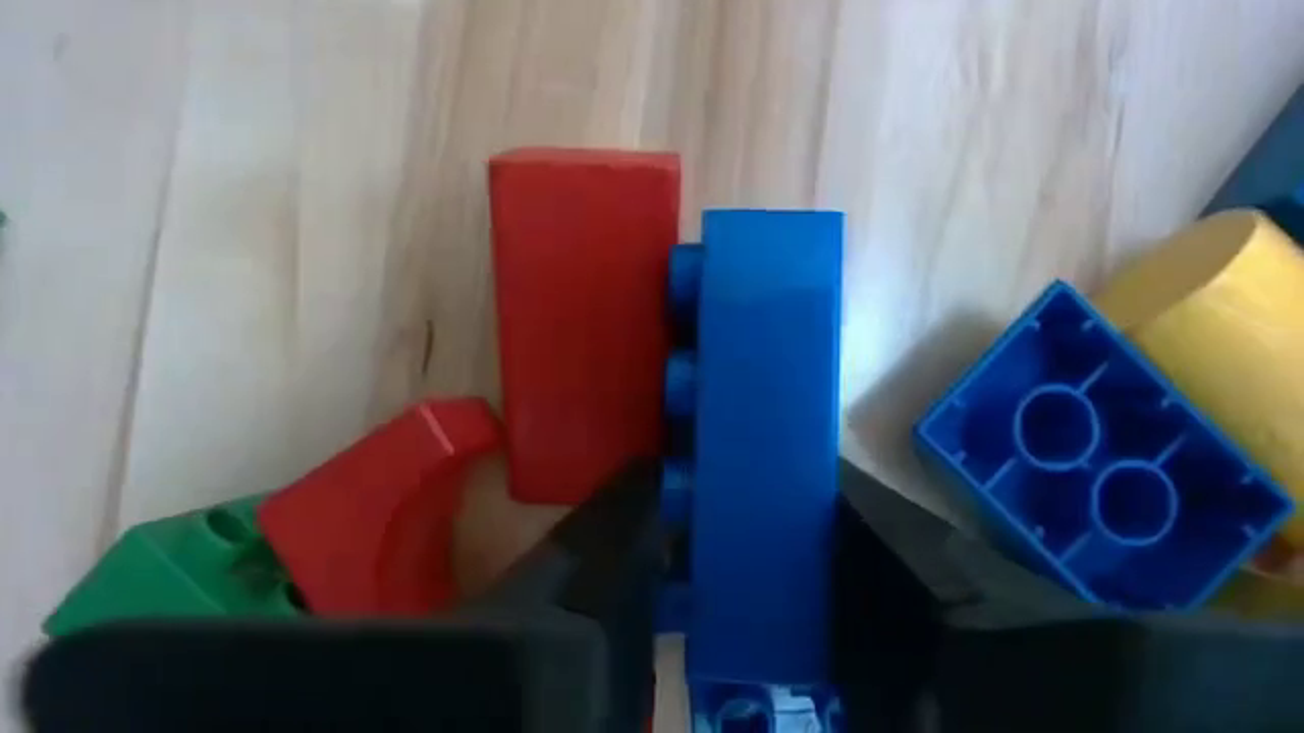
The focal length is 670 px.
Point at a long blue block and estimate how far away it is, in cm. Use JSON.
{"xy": [771, 367], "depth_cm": 8.5}
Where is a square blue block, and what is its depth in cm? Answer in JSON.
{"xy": [1078, 459], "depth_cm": 9.6}
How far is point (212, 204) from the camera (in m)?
0.123
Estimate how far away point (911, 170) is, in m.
0.121
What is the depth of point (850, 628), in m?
0.086
